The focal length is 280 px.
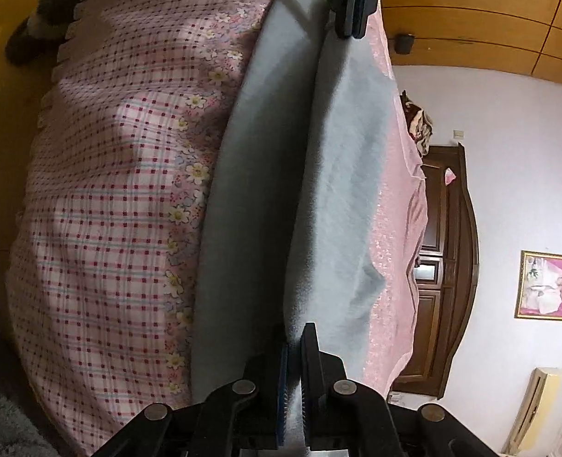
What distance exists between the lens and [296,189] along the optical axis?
14.8 centimetres

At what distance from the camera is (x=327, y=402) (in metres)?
0.069

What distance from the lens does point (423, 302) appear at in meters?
1.859

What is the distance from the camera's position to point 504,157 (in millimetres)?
1703

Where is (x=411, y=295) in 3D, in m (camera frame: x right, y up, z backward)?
(0.793, -0.399, -1.585)

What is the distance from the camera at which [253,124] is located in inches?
5.70

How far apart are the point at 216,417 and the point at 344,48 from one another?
0.716 feet

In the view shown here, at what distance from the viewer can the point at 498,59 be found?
1.516 m

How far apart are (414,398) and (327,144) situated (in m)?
2.375

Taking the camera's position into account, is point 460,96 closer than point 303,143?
No

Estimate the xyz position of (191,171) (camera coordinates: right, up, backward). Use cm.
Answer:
(-4.6, 3.0, -14.0)

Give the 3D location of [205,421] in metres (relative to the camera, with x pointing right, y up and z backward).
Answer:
(-0.019, -0.047, -0.057)

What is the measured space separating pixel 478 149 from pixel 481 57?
0.821 meters

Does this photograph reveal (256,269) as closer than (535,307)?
Yes

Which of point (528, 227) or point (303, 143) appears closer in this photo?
point (303, 143)

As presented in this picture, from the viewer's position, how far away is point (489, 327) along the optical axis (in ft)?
5.423

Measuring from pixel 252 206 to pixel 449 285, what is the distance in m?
2.127

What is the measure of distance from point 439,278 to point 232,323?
210.5cm

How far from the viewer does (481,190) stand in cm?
178.3

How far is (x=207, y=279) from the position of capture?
0.125 m

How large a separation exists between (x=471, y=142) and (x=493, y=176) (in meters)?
0.318
